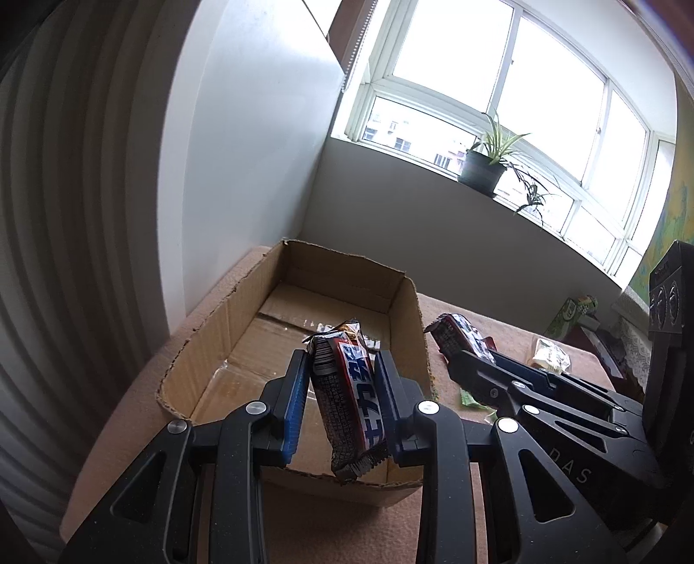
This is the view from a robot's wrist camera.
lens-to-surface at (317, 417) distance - 197mm
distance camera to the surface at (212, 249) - 288mm
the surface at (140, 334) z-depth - 228mm
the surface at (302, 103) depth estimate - 386mm
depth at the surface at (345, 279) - 339mm
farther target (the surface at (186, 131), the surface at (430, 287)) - the surface at (430, 287)
